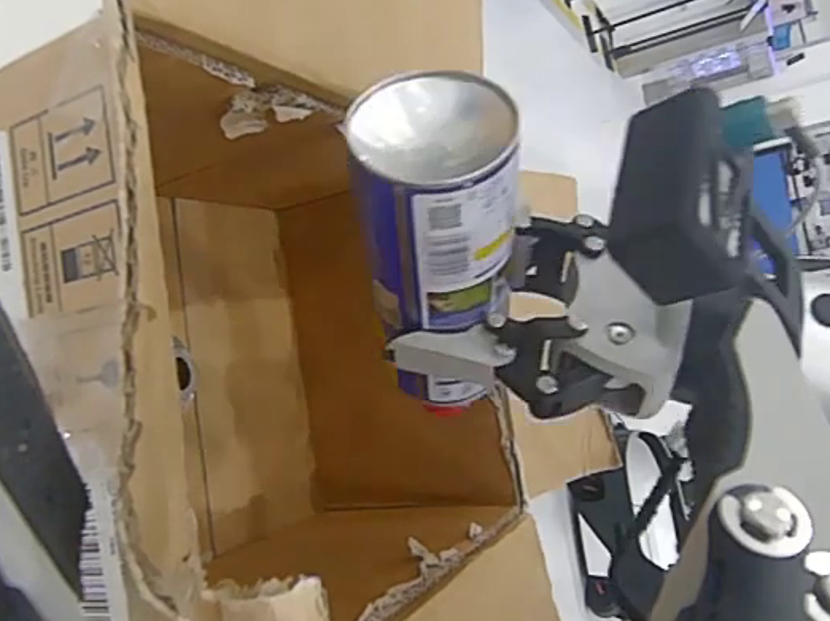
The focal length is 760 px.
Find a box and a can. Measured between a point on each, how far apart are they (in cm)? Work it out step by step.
Box: pixel (328, 555), depth: about 41.9 cm
Can: pixel (428, 142), depth: about 27.9 cm
Offset across the image: about 20.9 cm
Depth offset = 41.9 - 27.9 = 14.0 cm
Total distance = sqrt(offset across the image^2 + depth offset^2) = sqrt(20.9^2 + 14.0^2) = 25.2 cm
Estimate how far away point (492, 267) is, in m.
0.305
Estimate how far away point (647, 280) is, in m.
0.241
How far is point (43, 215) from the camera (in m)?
0.258
